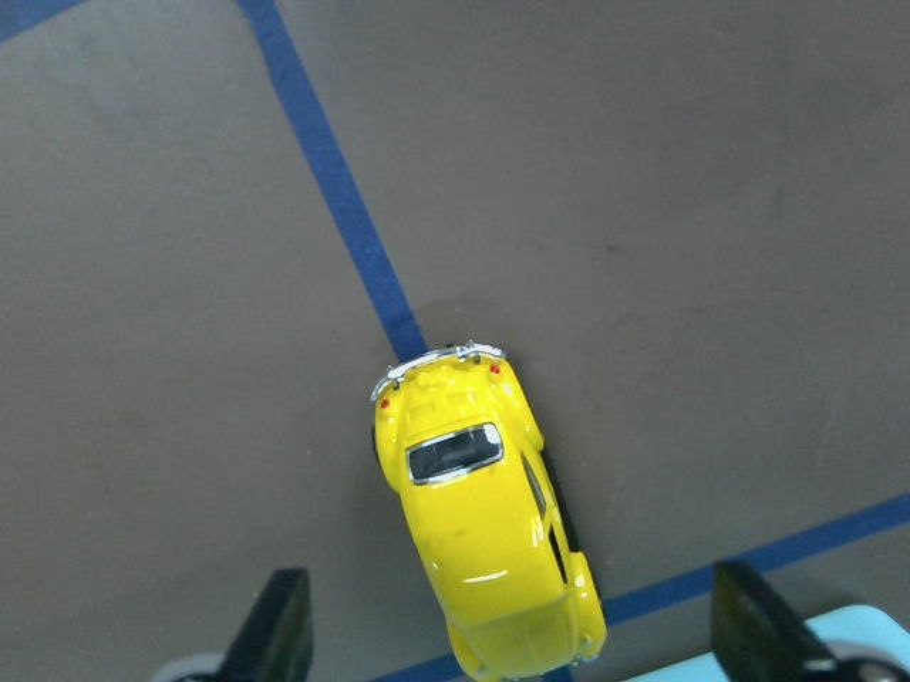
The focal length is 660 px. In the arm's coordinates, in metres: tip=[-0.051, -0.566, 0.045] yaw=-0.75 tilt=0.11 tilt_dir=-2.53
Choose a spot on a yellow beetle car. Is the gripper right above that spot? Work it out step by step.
Yellow beetle car: at (479, 520)
Spot straight below the gripper: (505, 555)
Gap right in the image: about -0.007 m
Gap up in the image: about 0.009 m
Image right, in the arm's axes = (cos(yaw), sin(yaw)) = (cos(-0.75), sin(-0.75)) = (0.732, -0.682)
Image up, in the arm's axes = (-sin(yaw), cos(yaw)) = (0.682, 0.732)
Move = gap right * image right + gap up * image up = -0.007 * (0.732, -0.682) + 0.009 * (0.682, 0.732) = (0.001, 0.011) m
Target = tip + move = (-0.051, -0.566) + (0.001, 0.011) = (-0.050, -0.555) m
Distance to move = sqrt(0.001^2 + 0.011^2) = 0.011 m
Lined up (within 0.02 m)? 0.011 < 0.02, so yes
